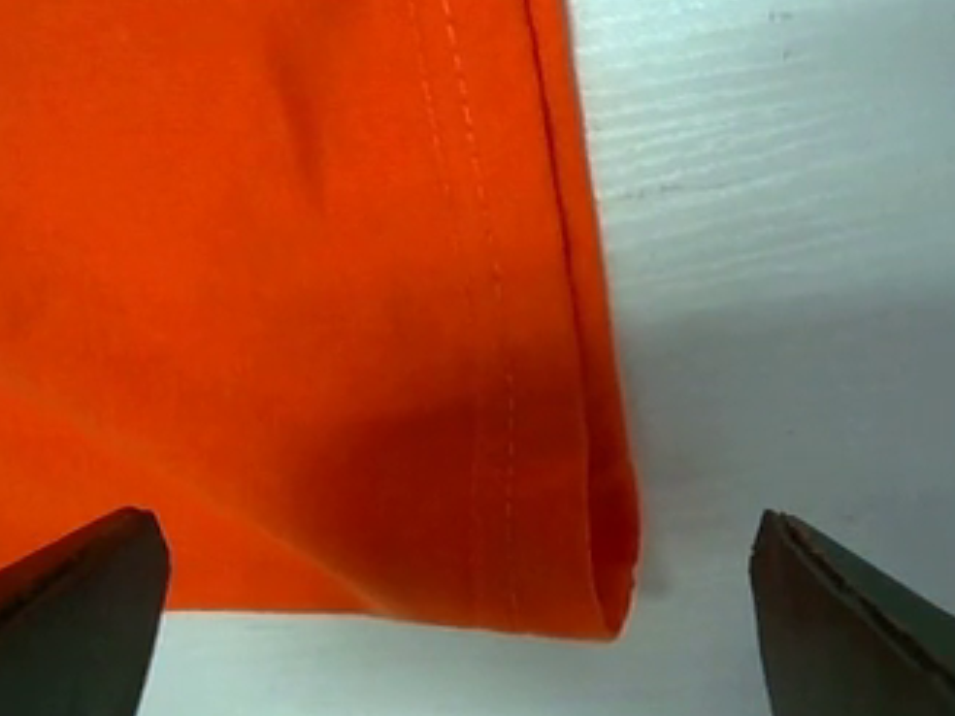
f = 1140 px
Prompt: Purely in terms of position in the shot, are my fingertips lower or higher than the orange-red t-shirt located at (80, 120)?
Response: lower

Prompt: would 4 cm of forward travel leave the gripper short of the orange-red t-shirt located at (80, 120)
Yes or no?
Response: yes

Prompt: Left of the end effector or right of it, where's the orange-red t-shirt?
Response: left

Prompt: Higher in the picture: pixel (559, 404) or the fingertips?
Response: pixel (559, 404)

